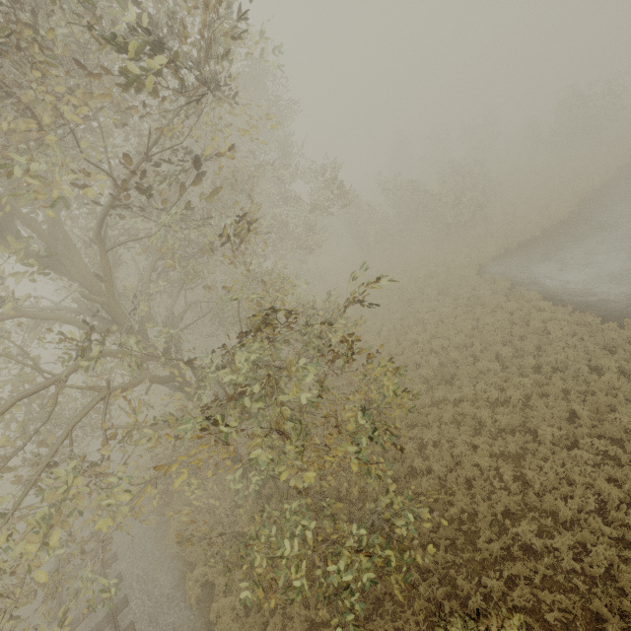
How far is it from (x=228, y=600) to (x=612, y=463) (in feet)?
40.5

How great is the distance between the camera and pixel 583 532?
8.05 meters

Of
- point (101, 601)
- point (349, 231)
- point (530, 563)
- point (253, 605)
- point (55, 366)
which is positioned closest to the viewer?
point (530, 563)

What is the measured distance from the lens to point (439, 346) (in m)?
15.9

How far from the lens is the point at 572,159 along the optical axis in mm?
29938

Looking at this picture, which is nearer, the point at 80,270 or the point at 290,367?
the point at 290,367

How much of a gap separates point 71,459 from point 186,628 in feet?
25.5

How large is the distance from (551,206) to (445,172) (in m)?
8.80

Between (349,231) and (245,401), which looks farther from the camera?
(349,231)

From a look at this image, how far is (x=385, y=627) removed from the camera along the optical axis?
8.10 meters

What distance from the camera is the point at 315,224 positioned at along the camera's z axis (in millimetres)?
21281

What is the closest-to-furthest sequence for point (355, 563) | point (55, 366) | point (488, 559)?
point (355, 563) < point (488, 559) < point (55, 366)

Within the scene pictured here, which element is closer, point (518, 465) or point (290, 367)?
point (290, 367)

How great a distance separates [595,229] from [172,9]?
969 inches

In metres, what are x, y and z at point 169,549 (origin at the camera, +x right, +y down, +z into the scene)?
(-5.55, 8.87, 11.95)

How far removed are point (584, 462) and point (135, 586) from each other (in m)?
15.4

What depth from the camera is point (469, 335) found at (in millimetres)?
16047

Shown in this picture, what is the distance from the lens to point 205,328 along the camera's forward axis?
19.7 m

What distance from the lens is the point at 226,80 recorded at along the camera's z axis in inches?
248

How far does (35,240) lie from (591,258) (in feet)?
83.1
